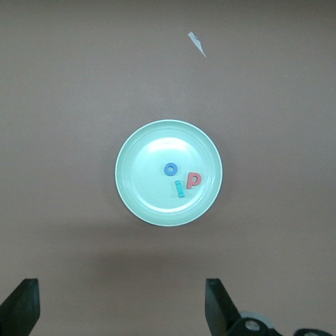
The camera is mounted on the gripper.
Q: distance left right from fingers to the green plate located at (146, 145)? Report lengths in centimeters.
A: 2.0cm to the right
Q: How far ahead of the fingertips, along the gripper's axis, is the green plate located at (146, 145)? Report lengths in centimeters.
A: Approx. 38.0cm
